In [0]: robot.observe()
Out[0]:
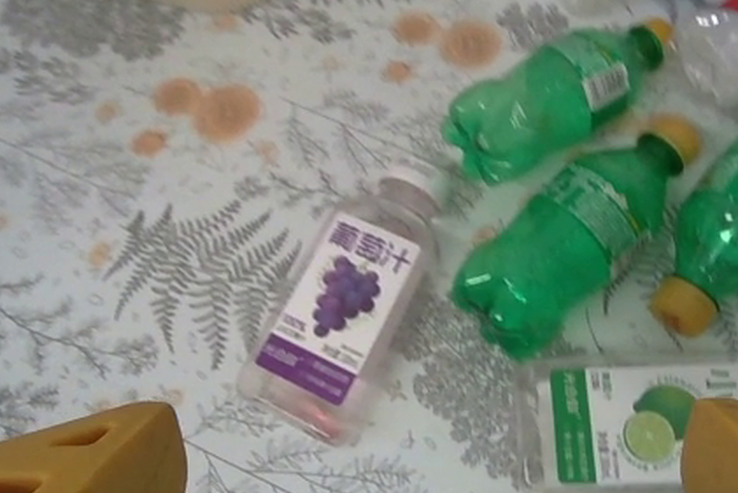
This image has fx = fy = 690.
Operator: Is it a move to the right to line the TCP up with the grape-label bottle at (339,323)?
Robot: no
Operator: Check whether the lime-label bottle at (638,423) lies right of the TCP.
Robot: yes
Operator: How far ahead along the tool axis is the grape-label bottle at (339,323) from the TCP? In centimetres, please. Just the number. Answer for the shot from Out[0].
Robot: 22.0
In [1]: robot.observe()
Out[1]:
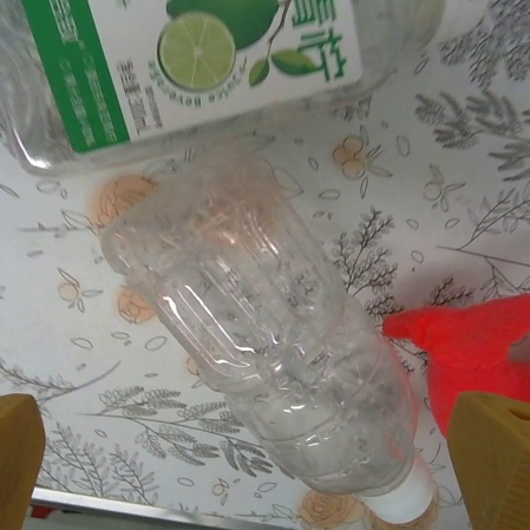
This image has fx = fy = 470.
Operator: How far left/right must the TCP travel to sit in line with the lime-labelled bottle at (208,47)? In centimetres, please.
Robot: left 1.1
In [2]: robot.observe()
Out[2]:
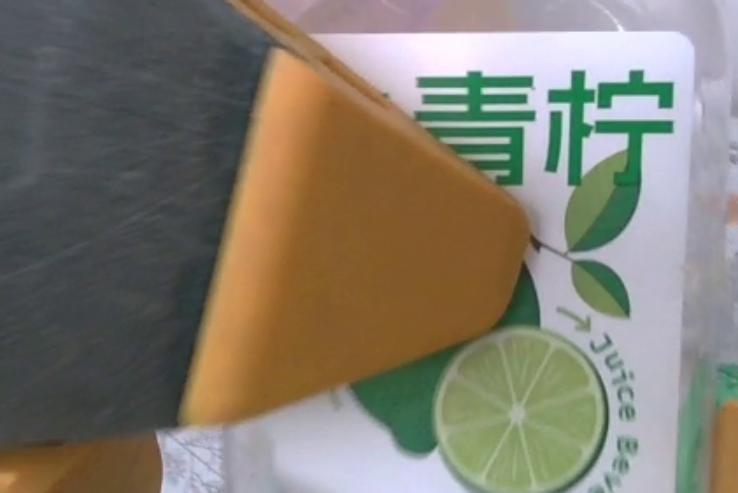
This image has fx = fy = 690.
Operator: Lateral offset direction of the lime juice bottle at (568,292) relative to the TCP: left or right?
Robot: right
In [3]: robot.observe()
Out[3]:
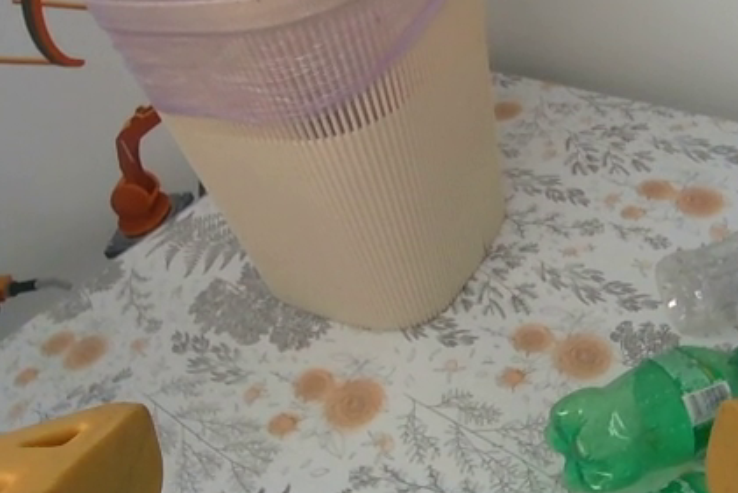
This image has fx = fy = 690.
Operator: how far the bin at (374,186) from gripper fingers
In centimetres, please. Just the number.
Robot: 38.0
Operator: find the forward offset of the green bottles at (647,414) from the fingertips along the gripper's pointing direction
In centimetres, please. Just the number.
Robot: 22.5
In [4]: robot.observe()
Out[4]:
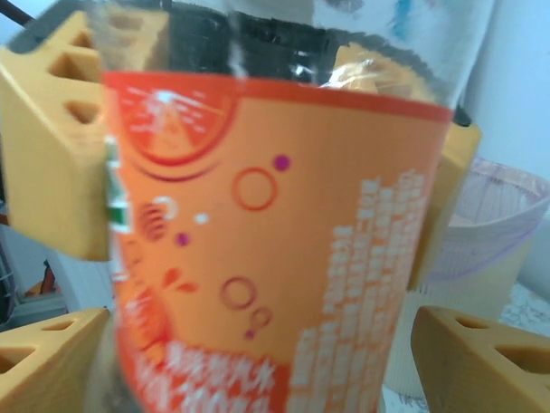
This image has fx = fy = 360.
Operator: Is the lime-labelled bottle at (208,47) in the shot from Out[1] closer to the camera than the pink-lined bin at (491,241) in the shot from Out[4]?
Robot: yes
